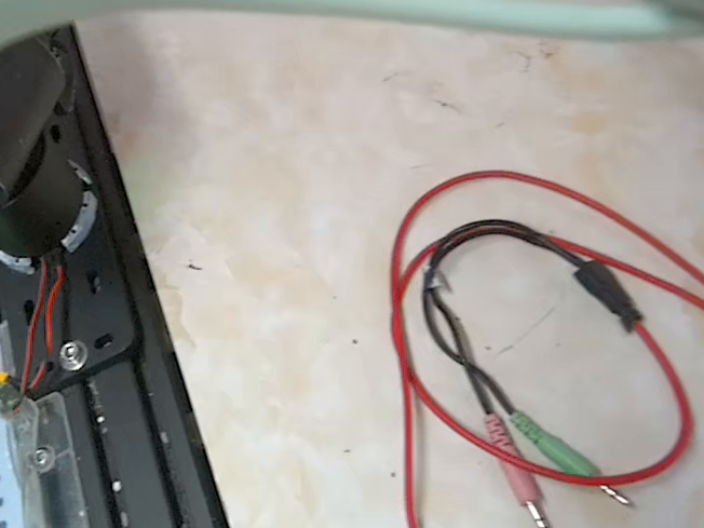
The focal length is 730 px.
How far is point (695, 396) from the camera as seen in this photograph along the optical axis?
1.132ft

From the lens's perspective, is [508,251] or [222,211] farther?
[222,211]

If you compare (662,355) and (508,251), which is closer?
(662,355)

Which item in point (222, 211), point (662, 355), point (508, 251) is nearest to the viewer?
point (662, 355)

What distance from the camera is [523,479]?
330 mm

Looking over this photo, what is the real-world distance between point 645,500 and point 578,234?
11.0 centimetres

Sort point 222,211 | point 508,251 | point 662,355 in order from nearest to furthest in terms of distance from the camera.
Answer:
point 662,355, point 508,251, point 222,211

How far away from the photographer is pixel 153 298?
39.5cm

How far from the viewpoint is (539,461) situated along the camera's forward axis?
0.339 meters

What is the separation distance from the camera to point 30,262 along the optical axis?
0.385 metres

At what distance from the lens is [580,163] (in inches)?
15.52

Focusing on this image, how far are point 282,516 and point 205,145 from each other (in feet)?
0.664

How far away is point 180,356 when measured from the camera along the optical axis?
374 mm

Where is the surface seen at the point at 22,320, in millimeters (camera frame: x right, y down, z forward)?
(-184, 30, 379)

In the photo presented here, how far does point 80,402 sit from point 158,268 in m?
0.080

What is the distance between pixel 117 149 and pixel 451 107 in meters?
0.199

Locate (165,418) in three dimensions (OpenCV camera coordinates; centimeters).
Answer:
(-9.6, 7.3, 36.3)

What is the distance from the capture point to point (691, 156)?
0.390m

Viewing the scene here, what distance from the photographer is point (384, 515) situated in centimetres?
33.5

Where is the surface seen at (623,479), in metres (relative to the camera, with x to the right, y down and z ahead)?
(0.097, 0.075, 0.324)

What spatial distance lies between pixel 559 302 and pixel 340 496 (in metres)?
0.128

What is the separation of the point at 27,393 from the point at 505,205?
0.258m
